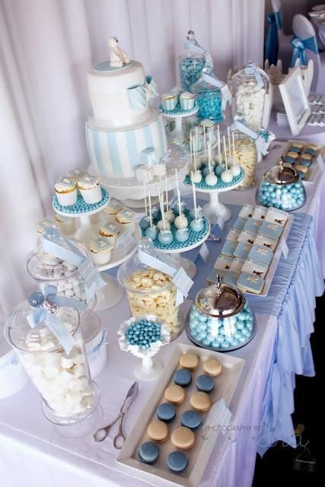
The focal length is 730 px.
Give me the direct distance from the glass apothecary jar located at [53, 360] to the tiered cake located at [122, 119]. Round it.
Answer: About 69 centimeters.
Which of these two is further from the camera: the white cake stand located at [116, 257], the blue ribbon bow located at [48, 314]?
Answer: I'd go with the white cake stand.
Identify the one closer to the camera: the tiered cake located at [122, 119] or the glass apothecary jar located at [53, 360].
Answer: The closer one is the glass apothecary jar.
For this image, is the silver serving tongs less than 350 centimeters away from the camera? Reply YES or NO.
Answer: YES
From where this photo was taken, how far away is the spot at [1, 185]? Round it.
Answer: It's about 172 centimeters away.
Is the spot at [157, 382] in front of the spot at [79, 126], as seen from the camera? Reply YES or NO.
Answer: YES
